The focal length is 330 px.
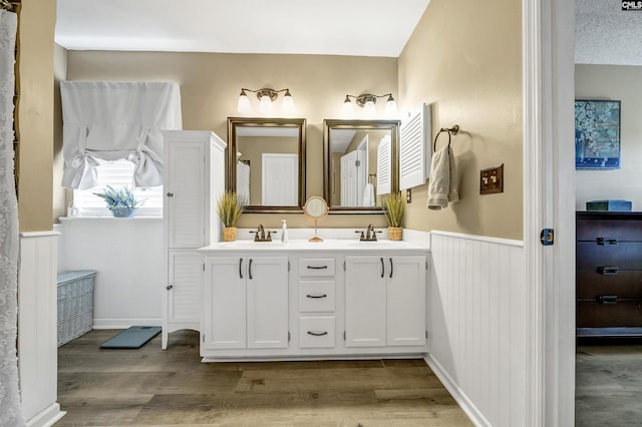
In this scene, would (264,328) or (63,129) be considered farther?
(63,129)

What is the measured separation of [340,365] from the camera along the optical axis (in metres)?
2.36

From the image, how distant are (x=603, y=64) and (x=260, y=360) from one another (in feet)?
12.9

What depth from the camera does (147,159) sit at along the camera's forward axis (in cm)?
305

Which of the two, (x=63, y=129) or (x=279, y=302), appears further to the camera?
(x=63, y=129)

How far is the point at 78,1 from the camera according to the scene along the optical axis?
2.45 m

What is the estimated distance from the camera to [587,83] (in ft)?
10.1

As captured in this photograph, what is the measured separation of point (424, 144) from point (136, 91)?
8.50 feet

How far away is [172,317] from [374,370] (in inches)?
63.5

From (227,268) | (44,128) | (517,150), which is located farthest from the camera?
(227,268)

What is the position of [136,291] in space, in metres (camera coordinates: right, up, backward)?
(-1.73, -0.73, -3.15)

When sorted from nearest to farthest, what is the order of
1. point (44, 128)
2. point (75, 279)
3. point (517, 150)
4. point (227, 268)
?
point (517, 150) → point (44, 128) → point (227, 268) → point (75, 279)

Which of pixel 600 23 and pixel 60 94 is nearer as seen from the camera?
pixel 600 23

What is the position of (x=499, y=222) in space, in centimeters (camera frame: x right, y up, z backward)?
(81, -4, -153)

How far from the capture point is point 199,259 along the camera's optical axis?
8.81 ft

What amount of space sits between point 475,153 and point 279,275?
4.85 feet

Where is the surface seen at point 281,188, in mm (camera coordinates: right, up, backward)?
(-367, 227, -3098)

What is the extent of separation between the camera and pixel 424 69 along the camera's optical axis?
99.0 inches

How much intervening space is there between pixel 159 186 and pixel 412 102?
96.0 inches

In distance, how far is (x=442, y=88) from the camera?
2189mm

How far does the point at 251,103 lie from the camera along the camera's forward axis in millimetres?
3123

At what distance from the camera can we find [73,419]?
5.75 feet

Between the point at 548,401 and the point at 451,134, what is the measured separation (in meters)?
1.43
